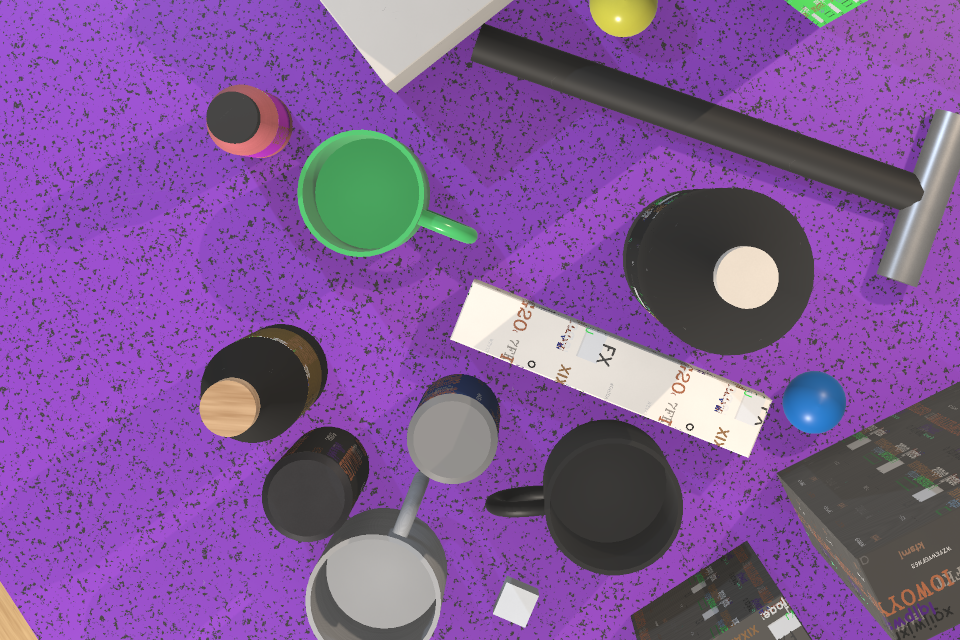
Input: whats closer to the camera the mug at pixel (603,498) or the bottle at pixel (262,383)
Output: the bottle
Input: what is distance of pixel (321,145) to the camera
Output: approximately 116.6 cm
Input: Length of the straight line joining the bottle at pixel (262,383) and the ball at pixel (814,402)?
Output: approximately 35.8 cm
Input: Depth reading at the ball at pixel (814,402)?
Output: approximately 120.7 cm
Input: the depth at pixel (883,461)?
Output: approximately 112.8 cm
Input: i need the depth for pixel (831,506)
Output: approximately 108.3 cm
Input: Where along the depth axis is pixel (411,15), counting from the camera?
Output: approximately 114.8 cm
